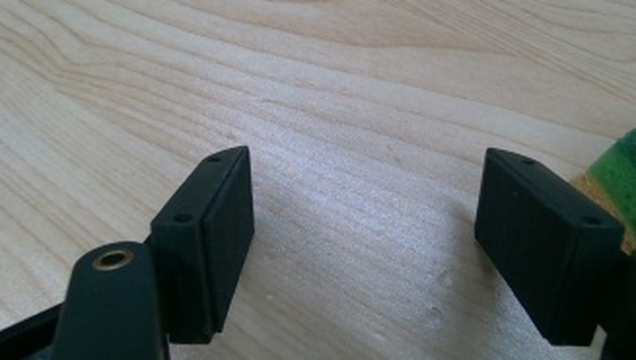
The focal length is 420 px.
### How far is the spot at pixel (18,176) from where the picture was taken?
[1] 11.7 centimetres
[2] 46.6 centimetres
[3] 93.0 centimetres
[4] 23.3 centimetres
1

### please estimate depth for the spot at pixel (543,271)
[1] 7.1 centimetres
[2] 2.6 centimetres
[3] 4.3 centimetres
1

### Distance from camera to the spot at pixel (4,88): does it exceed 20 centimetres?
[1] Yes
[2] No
2

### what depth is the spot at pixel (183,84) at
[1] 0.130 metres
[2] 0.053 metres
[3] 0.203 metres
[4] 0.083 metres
1

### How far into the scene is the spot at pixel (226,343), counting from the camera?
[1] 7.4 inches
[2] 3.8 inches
2

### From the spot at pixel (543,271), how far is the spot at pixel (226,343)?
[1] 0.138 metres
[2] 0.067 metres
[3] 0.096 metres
2

